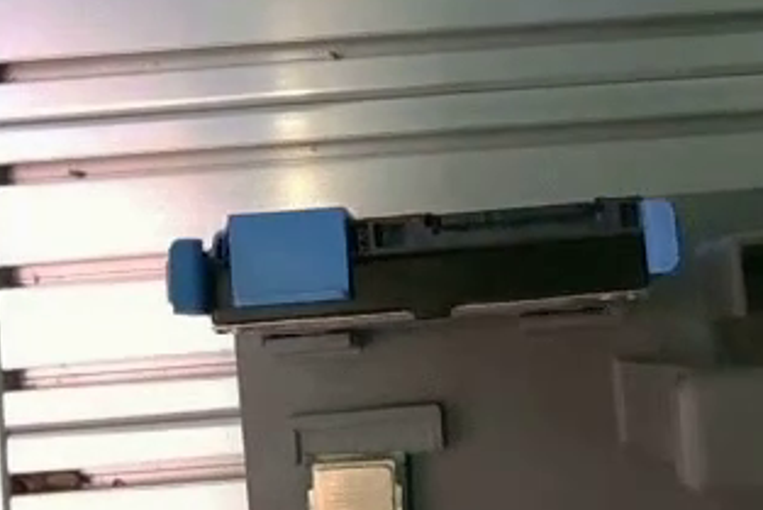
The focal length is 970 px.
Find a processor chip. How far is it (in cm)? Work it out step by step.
Pixel: (359, 494)
Opposite edges: (310, 506), (403, 506)
Span in pixels = 403 − 310 = 93 px
Actual span ≈ 3.4 cm
Distance = focal length × actual span ÷ span in pixels = 970 × 3.4 ÷ 93 = 35.5 cm
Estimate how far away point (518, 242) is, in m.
0.222
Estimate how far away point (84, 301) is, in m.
0.372
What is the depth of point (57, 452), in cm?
37.0
